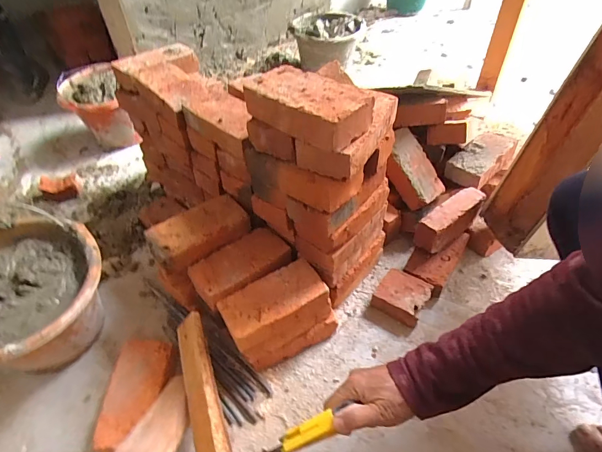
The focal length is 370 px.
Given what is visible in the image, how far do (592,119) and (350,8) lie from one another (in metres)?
1.399

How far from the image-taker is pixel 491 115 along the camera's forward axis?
4.069 ft

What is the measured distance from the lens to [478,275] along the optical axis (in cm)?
73.8

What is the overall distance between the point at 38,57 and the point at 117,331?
113.1cm

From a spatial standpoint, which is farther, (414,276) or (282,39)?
(282,39)

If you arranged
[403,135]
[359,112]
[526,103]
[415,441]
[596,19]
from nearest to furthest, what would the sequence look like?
[359,112] → [415,441] → [403,135] → [526,103] → [596,19]

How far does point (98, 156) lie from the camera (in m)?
0.995

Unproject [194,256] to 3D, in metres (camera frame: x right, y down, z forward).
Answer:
(-0.170, 0.048, 0.596)

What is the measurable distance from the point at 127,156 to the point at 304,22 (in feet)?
2.330

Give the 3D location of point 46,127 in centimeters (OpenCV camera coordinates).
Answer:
(-75.5, -29.3, 110.4)

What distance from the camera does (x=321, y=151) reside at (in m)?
0.449

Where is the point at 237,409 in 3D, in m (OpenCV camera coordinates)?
(-0.097, 0.282, 0.573)

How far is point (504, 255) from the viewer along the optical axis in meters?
0.754

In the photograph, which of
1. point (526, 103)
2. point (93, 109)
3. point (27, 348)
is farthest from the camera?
point (526, 103)

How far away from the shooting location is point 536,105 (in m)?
1.366

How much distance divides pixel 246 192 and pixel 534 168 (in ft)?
1.624

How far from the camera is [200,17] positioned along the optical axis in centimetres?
114.5

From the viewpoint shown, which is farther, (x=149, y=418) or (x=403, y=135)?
(x=403, y=135)

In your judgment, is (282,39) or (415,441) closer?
(415,441)

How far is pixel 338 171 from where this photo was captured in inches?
18.12

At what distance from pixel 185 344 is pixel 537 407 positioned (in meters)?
0.539

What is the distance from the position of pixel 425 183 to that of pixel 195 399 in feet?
1.828

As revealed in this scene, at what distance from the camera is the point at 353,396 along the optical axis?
1.417ft
